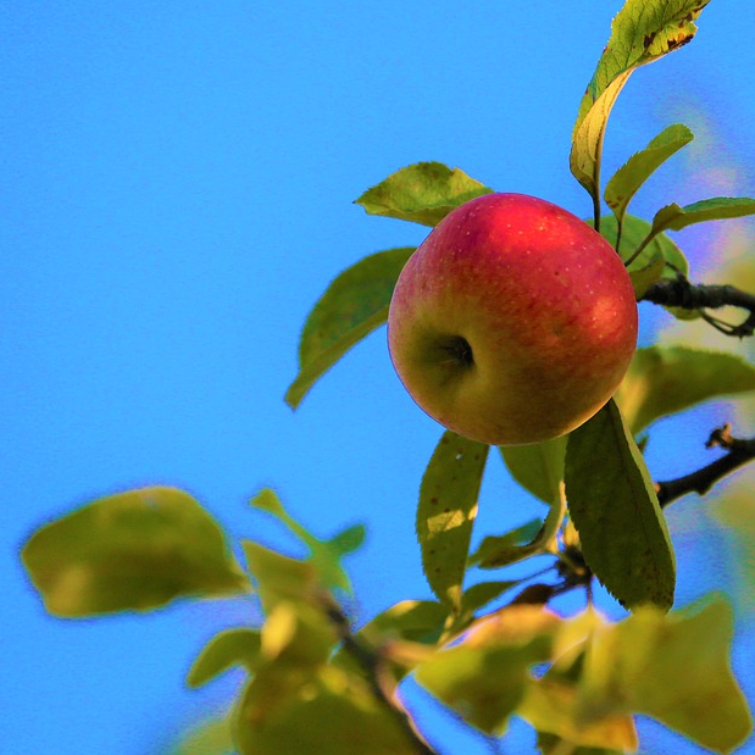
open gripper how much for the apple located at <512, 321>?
71 mm.
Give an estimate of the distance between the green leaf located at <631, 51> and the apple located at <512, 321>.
87 mm.
